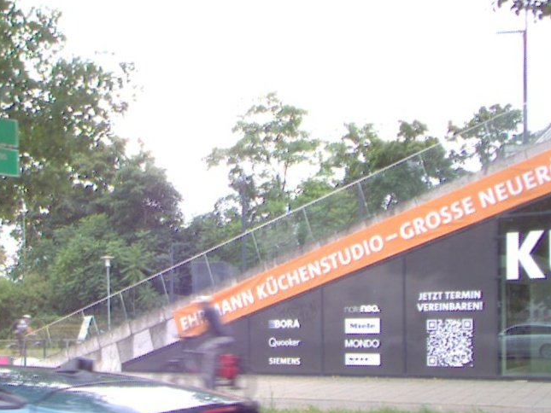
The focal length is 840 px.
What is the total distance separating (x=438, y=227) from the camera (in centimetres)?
1907

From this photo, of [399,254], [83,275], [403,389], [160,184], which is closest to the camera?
[403,389]

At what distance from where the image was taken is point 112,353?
23.0 m

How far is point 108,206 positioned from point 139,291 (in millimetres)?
12264

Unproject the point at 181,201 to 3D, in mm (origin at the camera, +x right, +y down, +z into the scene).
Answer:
(-6494, -324, 57812)

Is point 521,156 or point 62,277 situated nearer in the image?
point 521,156

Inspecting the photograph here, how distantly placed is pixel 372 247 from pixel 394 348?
2.29 metres

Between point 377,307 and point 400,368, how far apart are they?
4.70 feet

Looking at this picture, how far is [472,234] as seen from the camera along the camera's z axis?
1875 centimetres

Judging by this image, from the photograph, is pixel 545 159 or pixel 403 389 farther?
pixel 545 159

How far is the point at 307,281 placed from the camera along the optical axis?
2037 centimetres

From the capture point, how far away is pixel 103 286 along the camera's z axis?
50.1m

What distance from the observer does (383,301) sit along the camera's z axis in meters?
19.5

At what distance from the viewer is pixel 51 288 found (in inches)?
2051

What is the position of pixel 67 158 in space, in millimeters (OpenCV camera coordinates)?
(-2355, -533, 9491)

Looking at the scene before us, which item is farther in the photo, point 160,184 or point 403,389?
point 160,184

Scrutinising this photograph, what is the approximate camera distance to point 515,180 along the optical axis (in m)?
18.5

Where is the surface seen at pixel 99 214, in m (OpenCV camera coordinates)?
(-13.11, 0.52, 62.00)

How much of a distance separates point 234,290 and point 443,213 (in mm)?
5461

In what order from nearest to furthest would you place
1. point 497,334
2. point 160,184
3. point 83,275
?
point 497,334 < point 83,275 < point 160,184

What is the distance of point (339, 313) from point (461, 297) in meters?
2.82

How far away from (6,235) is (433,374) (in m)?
65.4

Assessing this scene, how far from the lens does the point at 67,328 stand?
4951 centimetres
